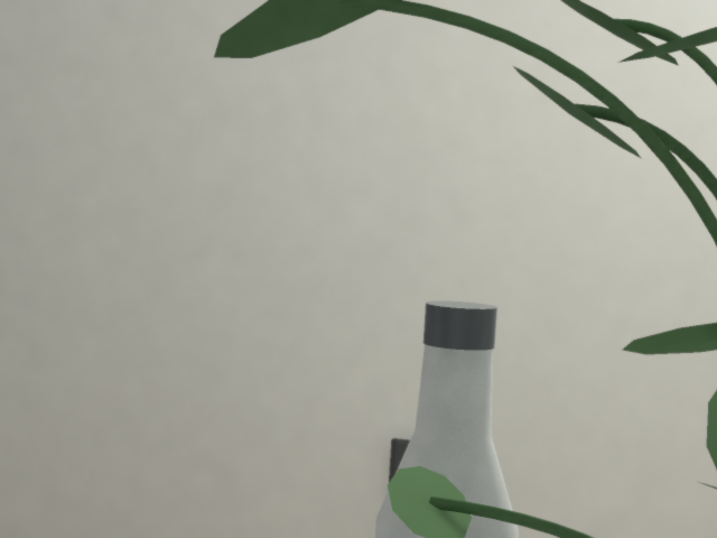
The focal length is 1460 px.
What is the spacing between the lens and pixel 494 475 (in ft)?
1.981

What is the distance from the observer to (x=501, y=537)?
0.597m

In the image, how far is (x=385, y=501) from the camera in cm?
61.3

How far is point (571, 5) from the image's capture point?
0.526 meters

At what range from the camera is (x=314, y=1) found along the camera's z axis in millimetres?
427

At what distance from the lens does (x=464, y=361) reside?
0.598 m

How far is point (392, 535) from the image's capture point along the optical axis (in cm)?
59.9

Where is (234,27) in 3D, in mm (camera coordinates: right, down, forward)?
(-37, -72, 433)

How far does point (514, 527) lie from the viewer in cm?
60.8

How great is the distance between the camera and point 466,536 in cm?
58.9

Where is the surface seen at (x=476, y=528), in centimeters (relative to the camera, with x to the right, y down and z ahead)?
(4.8, 10.5, 59.1)
